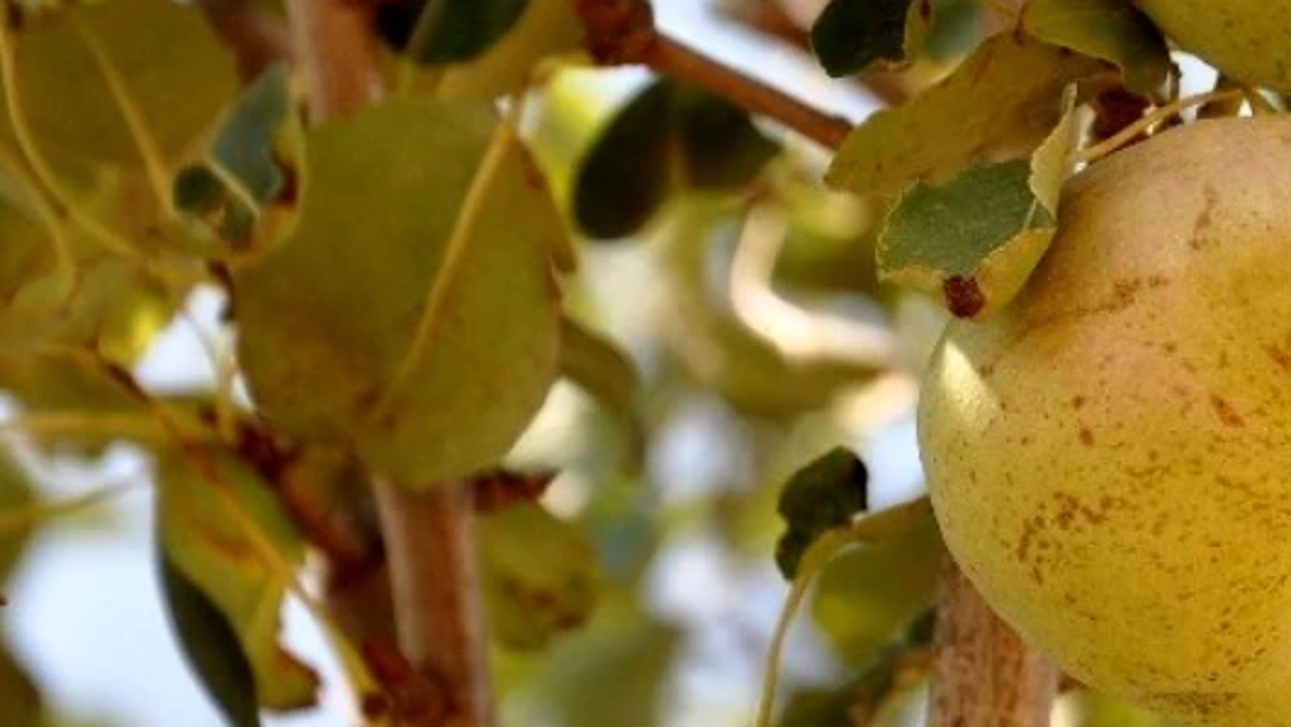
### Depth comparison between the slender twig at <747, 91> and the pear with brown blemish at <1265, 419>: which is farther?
slender twig

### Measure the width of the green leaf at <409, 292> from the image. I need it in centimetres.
4.3

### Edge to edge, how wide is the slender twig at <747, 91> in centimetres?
0.4

